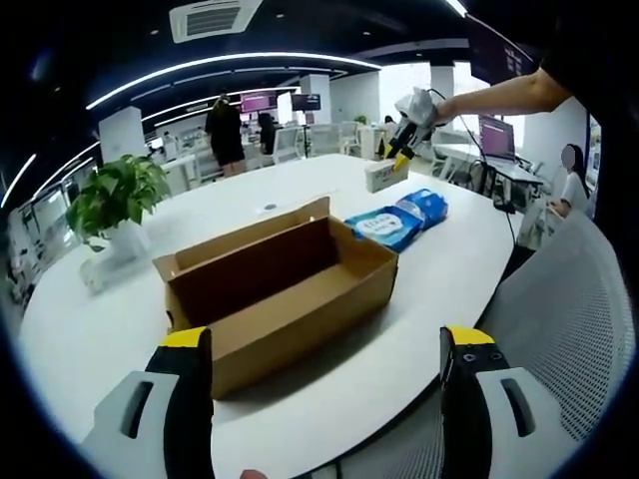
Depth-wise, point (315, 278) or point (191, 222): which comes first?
point (315, 278)
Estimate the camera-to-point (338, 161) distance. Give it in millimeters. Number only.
1143
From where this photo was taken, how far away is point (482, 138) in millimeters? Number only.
741
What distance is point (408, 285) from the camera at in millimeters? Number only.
331
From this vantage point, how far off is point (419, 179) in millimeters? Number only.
818
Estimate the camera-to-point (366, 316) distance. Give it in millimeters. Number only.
278
